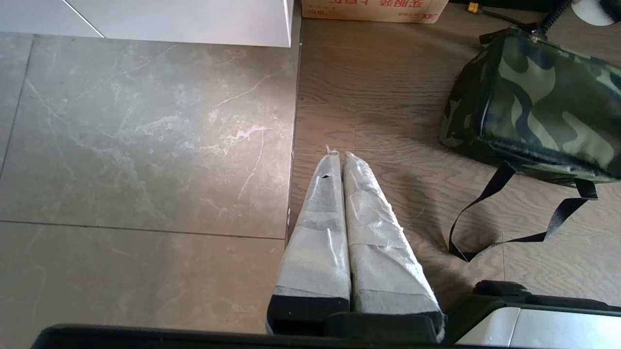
For this image, is the camera closer to the surface at x=131, y=124 or not, when compared with the bag? True or false? -> False
Can you tell how far the surface at x=497, y=307 is from the camera? -> Around 37.8 cm
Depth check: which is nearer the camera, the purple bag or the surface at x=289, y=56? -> This image doesn't seem to have a purple bag in it.
